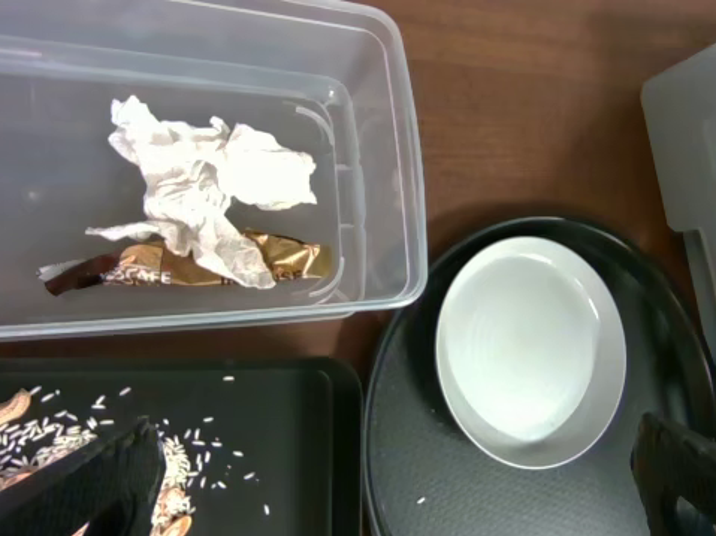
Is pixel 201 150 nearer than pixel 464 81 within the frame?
Yes

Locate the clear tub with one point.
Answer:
[386,150]

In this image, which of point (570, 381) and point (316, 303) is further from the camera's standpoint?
point (570, 381)

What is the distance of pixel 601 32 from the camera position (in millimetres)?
503

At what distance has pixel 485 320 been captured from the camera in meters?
0.395

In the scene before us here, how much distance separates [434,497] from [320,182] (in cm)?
25.5

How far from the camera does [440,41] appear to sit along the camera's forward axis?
440mm

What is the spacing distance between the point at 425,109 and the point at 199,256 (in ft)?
0.768

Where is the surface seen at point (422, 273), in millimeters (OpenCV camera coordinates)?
(37, 3, 275)

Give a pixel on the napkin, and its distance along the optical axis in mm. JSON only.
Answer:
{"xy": [207, 187], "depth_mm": 321}

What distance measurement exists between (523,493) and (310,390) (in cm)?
19.6

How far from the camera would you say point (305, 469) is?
339 millimetres

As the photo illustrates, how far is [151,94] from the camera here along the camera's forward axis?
35.6 centimetres

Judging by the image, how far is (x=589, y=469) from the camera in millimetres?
403

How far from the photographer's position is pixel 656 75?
51.6cm

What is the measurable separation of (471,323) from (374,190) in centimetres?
13.5

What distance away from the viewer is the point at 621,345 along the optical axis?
1.372 feet

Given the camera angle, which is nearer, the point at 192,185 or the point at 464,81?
the point at 192,185

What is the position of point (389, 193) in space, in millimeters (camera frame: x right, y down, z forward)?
(21, -49, 322)
